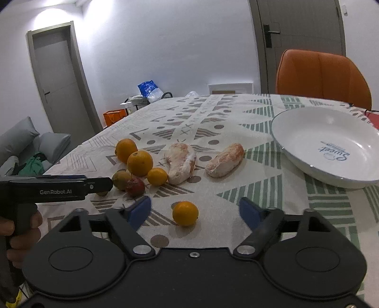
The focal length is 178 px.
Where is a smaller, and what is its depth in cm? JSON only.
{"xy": [225, 160], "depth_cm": 21.7}
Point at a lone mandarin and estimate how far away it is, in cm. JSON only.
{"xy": [185, 213], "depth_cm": 15.9}
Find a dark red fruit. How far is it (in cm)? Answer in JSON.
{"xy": [135, 186], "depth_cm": 20.9}
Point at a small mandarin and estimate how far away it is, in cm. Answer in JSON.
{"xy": [157, 176], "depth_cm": 21.9}
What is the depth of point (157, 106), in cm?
57.9
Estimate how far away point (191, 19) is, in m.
1.392
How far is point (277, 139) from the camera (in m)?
0.198
